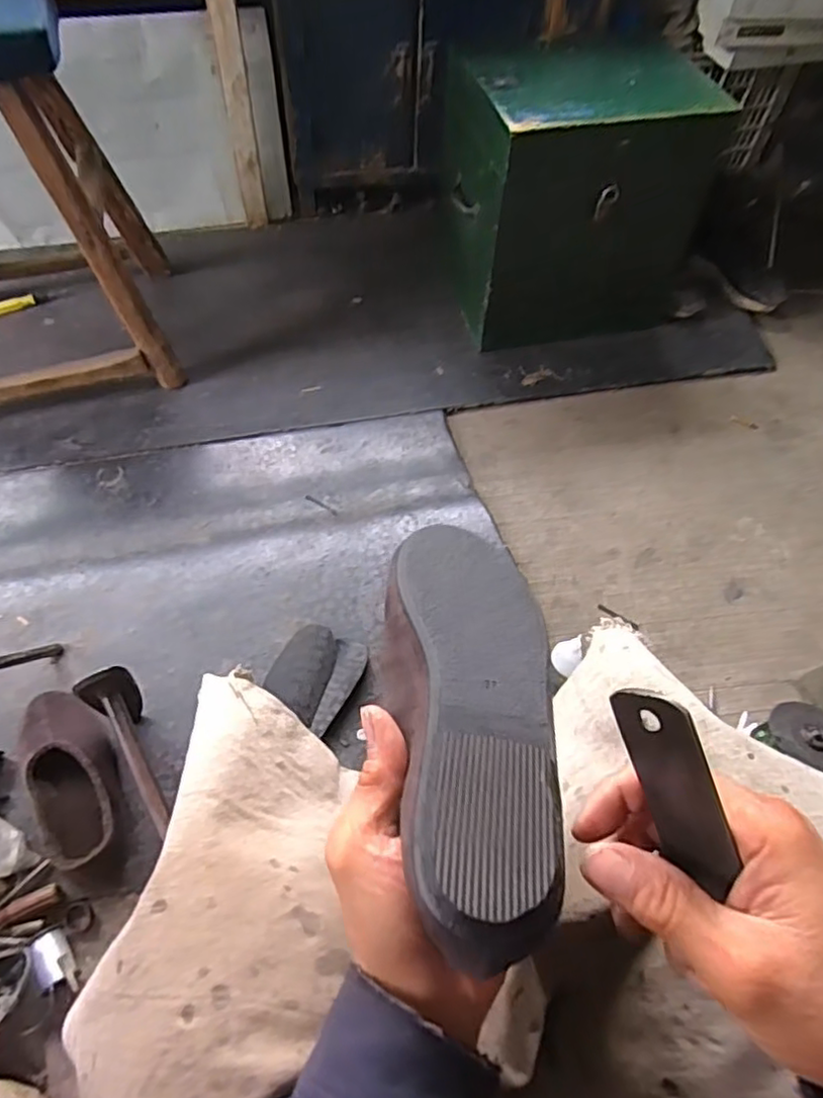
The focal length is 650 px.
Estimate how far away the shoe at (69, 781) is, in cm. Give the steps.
Edge pixels: (44, 691), (91, 863)
Actual size parallel to the image plane ≈ 20.0 cm
Size in the image = √((91 - 44)² + (863 - 691)²) = 178 px
Depth = focal length × actual size / size in the image = 650 × 20.0 / 178 = 73.0 cm
